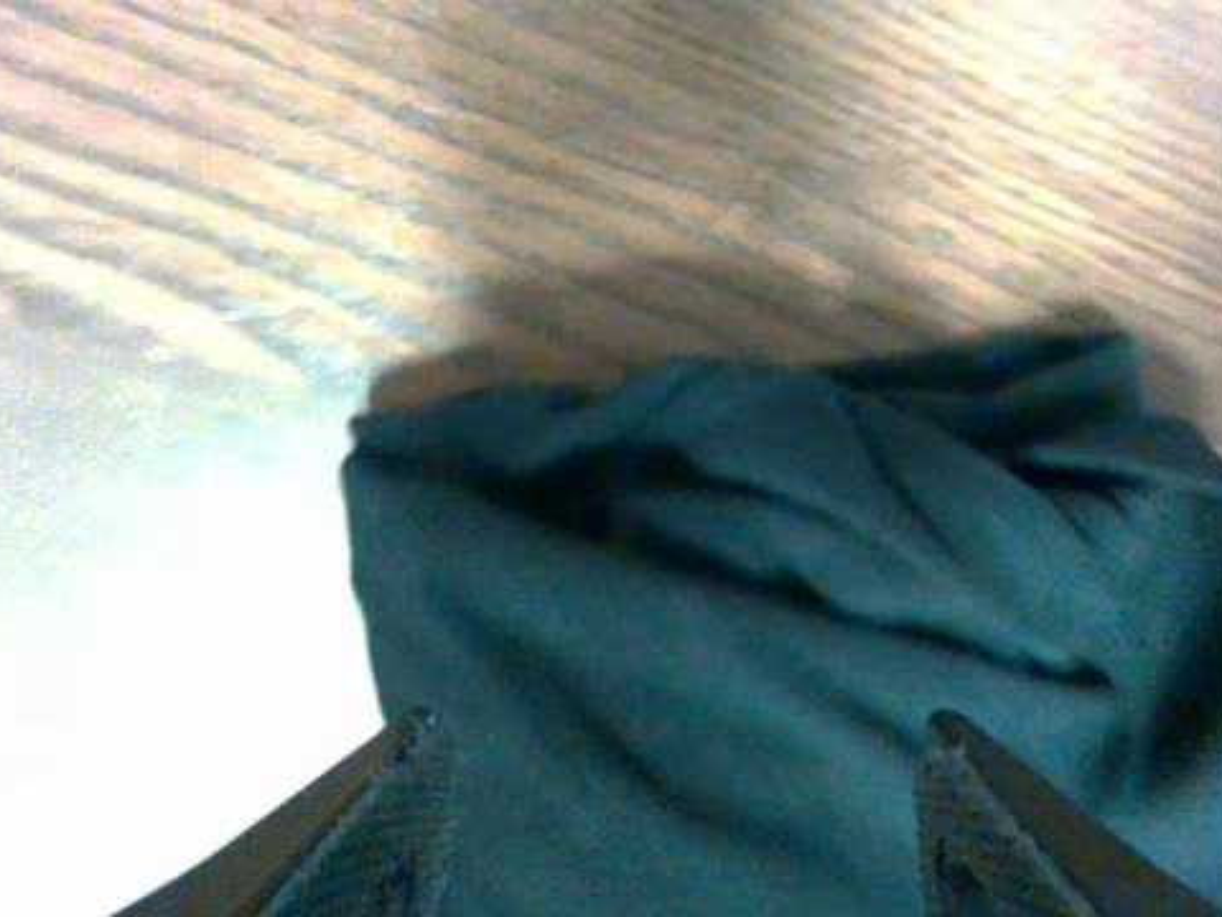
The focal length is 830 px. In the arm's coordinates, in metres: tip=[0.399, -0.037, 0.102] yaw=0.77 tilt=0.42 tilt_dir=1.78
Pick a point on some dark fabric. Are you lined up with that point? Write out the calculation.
Dark fabric: pixel (726, 561)
Spot straight below the gripper: (578, 575)
Error right in the picture ~ 0.034 m
Error up in the picture ~ 0.001 m
Picture right, in the arm's axes = (cos(yaw), sin(yaw)) = (cos(0.77), sin(0.77)) = (0.718, 0.696)
Picture up, in the arm's axes = (-sin(yaw), cos(yaw)) = (-0.696, 0.718)
Move = error right * picture right + error up * picture up = 0.034 * (0.718, 0.696) + 0.001 * (-0.696, 0.718) = (0.024, 0.024) m
New position = tip + move = (0.399, -0.037) + (0.024, 0.024) = (0.423, -0.013) m
Length of the move = sqrt(0.024**2 + 0.024**2) = 0.034 m
Lined up (within 0.02 m)? 0.034 >= 0.02, so no
